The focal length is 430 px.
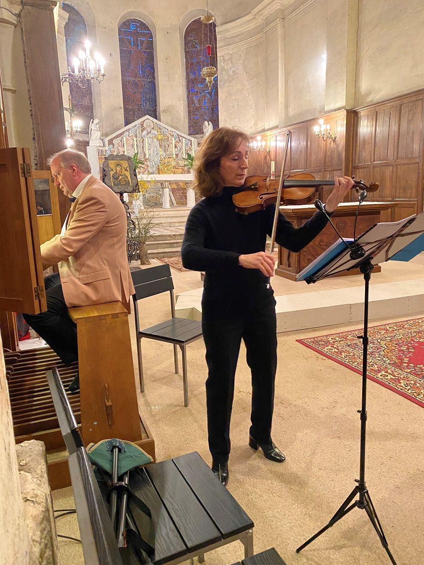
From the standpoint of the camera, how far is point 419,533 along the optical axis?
1819mm

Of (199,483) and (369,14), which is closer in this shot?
(199,483)

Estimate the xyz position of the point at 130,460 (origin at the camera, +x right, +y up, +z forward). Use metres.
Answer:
(-0.29, -0.64, 1.54)

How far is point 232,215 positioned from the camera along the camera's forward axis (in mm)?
2014

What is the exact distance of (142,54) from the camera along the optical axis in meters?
18.5

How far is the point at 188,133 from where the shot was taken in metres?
19.2

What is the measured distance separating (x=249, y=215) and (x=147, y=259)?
686 cm

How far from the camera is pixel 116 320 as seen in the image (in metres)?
2.24

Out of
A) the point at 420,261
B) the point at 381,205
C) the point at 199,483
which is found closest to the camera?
the point at 199,483

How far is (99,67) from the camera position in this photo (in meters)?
12.9

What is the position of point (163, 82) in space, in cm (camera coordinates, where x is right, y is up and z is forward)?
(-207, 861, 1852)

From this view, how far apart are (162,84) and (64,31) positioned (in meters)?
4.36

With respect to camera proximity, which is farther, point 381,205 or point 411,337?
point 381,205

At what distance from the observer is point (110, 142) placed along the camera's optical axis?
15500 millimetres

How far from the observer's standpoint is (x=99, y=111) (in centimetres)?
1728

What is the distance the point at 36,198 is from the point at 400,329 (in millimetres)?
3938

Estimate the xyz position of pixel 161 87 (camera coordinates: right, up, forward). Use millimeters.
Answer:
(-2161, 8372, 18484)

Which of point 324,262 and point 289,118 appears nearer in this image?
point 324,262

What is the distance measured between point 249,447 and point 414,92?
9448mm

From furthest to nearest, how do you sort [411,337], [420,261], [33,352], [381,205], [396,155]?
1. [396,155]
2. [420,261]
3. [381,205]
4. [411,337]
5. [33,352]

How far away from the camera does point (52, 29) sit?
4.25 meters

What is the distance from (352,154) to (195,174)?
1053cm

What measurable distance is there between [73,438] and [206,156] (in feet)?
4.58
